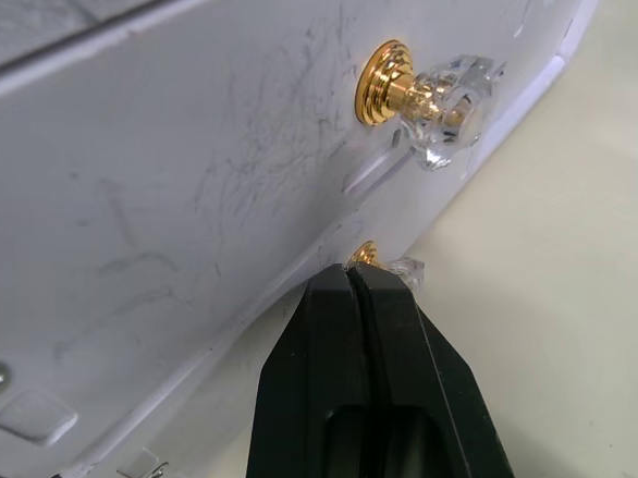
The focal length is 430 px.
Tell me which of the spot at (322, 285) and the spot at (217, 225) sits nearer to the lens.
The spot at (217, 225)
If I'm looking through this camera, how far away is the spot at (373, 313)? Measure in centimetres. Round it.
~7 centimeters
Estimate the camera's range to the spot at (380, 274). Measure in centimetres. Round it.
~9 centimeters
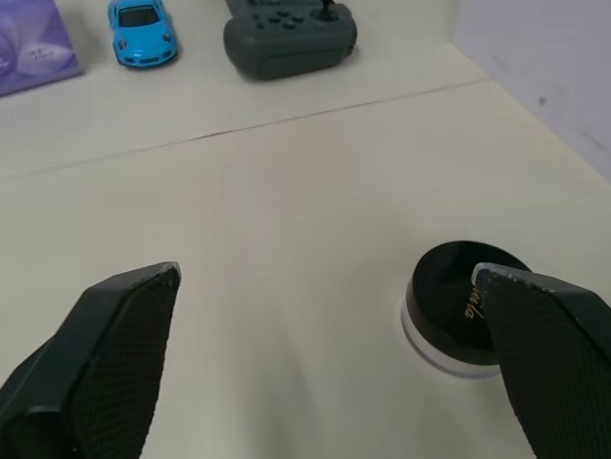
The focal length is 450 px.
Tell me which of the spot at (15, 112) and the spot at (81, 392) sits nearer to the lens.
The spot at (81, 392)
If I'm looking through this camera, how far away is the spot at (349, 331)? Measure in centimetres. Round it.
~18 centimeters
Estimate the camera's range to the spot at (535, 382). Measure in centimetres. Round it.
~8 centimeters
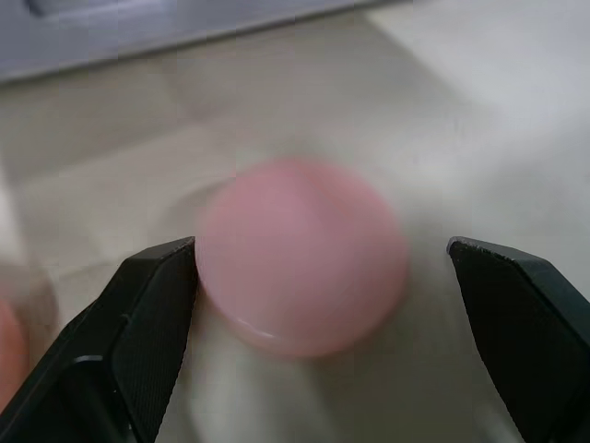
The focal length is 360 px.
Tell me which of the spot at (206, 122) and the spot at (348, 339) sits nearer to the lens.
The spot at (348, 339)
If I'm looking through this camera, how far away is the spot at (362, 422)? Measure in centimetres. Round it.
~8 centimeters
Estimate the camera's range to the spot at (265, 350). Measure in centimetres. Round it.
~8 centimeters
